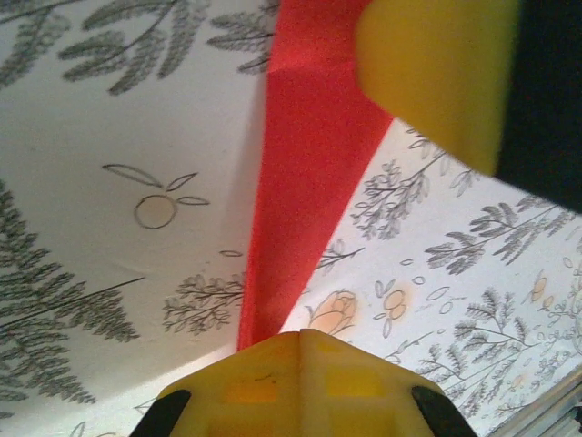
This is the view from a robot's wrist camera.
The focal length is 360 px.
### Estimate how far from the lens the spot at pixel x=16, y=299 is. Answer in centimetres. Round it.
Estimated at 7 cm.

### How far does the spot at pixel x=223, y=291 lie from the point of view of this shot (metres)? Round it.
About 0.09 m.

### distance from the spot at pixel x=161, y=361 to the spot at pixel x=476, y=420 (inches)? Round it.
Close to 8 in.

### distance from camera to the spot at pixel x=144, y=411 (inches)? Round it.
4 in or so.

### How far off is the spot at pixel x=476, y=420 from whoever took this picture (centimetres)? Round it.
Depth: 20 cm.

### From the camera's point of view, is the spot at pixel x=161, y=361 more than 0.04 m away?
yes

